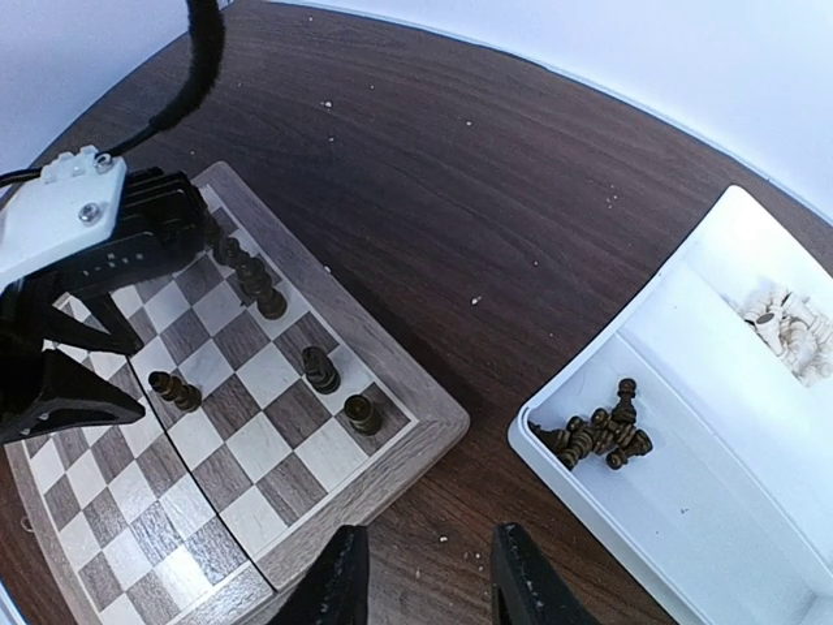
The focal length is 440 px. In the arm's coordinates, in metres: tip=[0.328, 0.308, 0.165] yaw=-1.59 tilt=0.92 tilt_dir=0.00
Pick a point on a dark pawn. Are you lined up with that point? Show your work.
Dark pawn: at (319, 370)
Going straight down, the gripper lands at: (439, 537)
Error right in the image ~ -0.056 m
Error up in the image ~ 0.080 m
Image right, in the arm's axes = (cos(yaw), sin(yaw)) = (cos(-1.59), sin(-1.59)) = (-0.019, -1.000)
Image up, in the arm's axes = (-sin(yaw), cos(yaw)) = (1.000, -0.019)
Move = error right * image right + error up * image up = -0.056 * (-0.019, -1.000) + 0.080 * (1.000, -0.019) = (0.081, 0.054) m
Goal = tip + move = (0.328, 0.308) + (0.081, 0.054) = (0.409, 0.362) m
Length of the move = sqrt(0.081**2 + 0.054**2) = 0.097 m
Lined up (within 0.02 m)? 0.097 >= 0.02, so no
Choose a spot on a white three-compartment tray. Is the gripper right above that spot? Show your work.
White three-compartment tray: at (719, 520)
Going straight down, the gripper lands at: (439, 537)
Error right in the image ~ 0.177 m
Error up in the image ~ -0.013 m, after correcting for the viewing angle (in raw pixels, the point is above the landing spot)
Image right, in the arm's axes = (cos(yaw), sin(yaw)) = (cos(-1.59), sin(-1.59)) = (-0.019, -1.000)
Image up, in the arm's axes = (-sin(yaw), cos(yaw)) = (1.000, -0.019)
Move = error right * image right + error up * image up = 0.177 * (-0.019, -1.000) + (-0.013) * (1.000, -0.019) = (-0.016, -0.177) m
Goal = tip + move = (0.328, 0.308) + (-0.016, -0.177) = (0.312, 0.131) m
Length of the move = sqrt((-0.016)**2 + (-0.177)**2) = 0.178 m
Lined up (within 0.02 m)? 0.178 >= 0.02, so no
